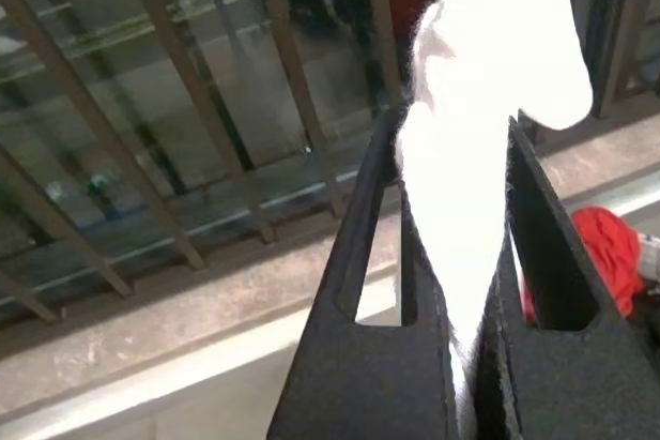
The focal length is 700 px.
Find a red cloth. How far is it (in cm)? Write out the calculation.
Location: (607, 234)
Edges: (592, 206), (637, 291)
Size in the image = √((637 - 592)² + (291 - 206)²) = 96 px
True size ≈ 14.0 cm
Depth = focal length · true size / size in the image = 700 · 14.0 / 96 = 102.1 cm
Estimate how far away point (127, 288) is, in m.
1.154
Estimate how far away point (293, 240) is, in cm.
119.1
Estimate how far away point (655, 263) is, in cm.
109.3
